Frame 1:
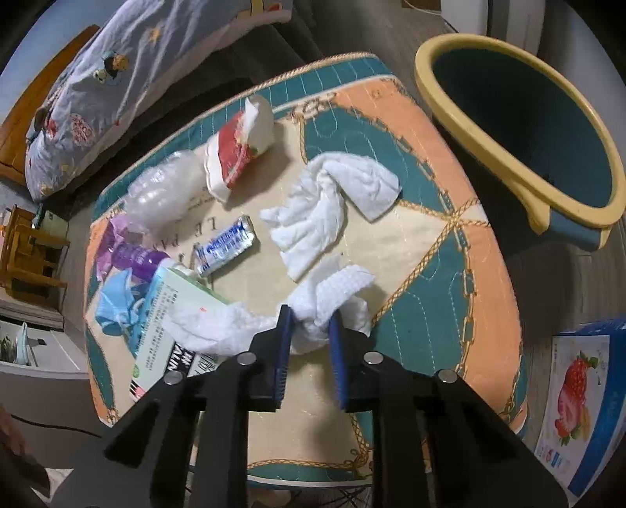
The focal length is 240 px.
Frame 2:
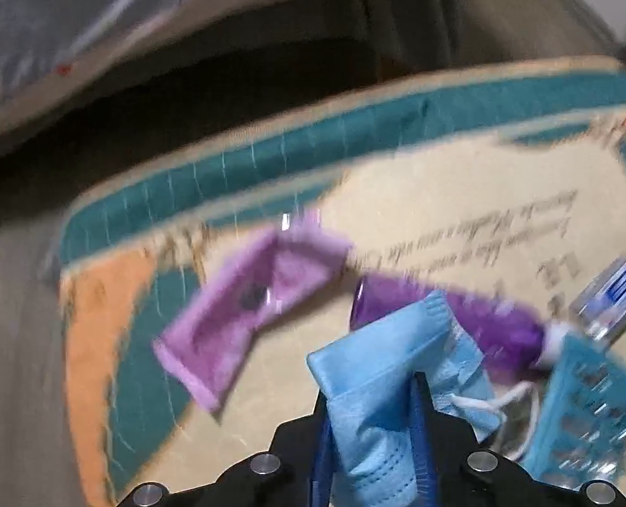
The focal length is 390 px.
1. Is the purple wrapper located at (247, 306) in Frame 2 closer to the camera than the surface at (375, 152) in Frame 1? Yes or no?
No.
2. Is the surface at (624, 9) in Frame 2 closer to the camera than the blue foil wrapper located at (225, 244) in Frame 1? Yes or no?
No.
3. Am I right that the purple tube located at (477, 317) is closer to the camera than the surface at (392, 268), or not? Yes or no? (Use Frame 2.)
Yes.
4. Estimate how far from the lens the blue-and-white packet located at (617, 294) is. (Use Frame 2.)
165 millimeters.
